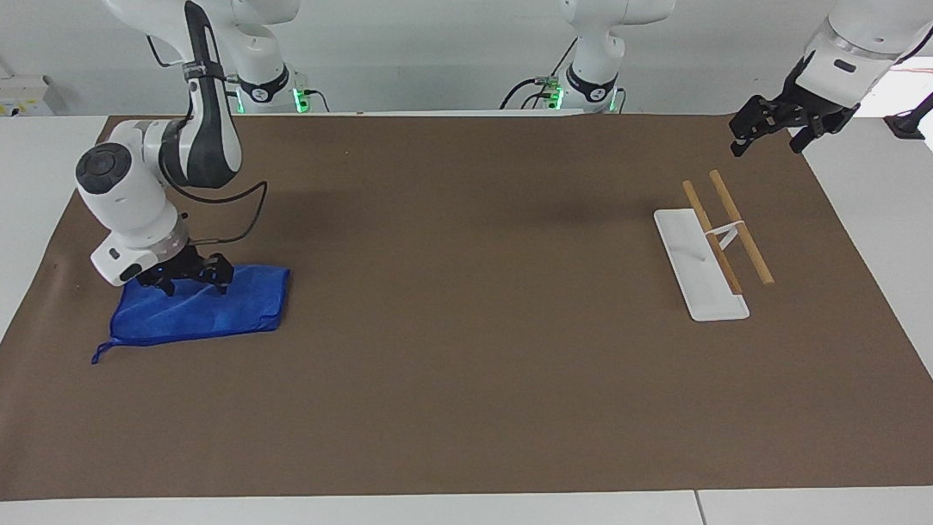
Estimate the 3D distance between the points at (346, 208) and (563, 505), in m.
0.654
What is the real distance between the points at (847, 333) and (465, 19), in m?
1.342
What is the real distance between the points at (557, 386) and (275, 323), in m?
0.494
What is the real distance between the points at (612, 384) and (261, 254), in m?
0.678
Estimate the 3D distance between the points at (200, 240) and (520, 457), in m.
0.701
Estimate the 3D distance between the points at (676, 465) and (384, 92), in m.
1.550
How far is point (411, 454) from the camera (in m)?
0.814
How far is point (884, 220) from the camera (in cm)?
110.4
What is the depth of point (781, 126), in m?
0.697
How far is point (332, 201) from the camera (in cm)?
109.9
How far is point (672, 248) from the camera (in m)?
1.036
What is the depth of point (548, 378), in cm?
88.8
